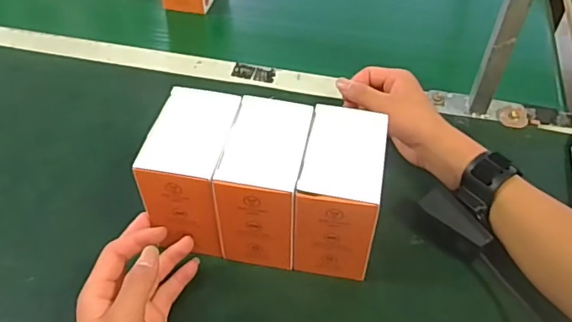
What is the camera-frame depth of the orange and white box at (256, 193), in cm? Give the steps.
Opposite edges: (269, 98), (246, 262)
Physical size across the line of sight ≈ 14.6 cm
Size in the image = √((269 − 246)² + (262 − 98)²) = 166 px
Focal length ≈ 510 px
Distance from the camera = focal length × physical size / size in the image = 510 × 14.6 / 166 = 44.9 cm
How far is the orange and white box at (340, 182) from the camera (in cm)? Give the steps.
Opposite edges: (351, 108), (326, 275)
Physical size across the line of sight ≈ 14.6 cm
Size in the image = √((351 − 326)² + (275 − 108)²) = 169 px
Distance from the camera = focal length × physical size / size in the image = 510 × 14.6 / 169 = 44.1 cm
